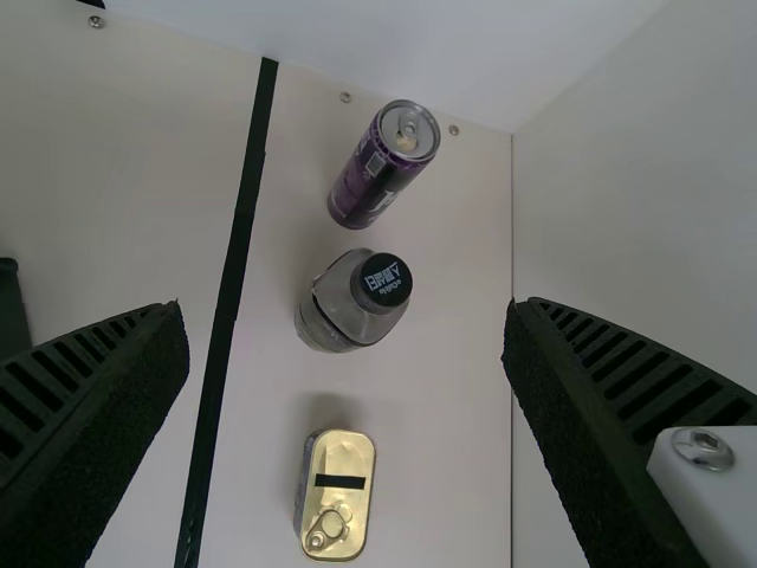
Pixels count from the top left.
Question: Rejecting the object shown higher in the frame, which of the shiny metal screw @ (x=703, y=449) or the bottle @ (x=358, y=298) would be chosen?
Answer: The shiny metal screw.

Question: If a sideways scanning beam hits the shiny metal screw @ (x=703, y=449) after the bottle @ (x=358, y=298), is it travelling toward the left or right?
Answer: Right.

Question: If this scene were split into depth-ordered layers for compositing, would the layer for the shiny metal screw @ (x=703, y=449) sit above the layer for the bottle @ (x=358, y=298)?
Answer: Yes.

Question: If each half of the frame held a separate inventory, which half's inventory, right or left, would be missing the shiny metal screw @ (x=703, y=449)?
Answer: Left.

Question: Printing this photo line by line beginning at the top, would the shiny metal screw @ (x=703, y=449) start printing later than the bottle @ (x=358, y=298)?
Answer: Yes.

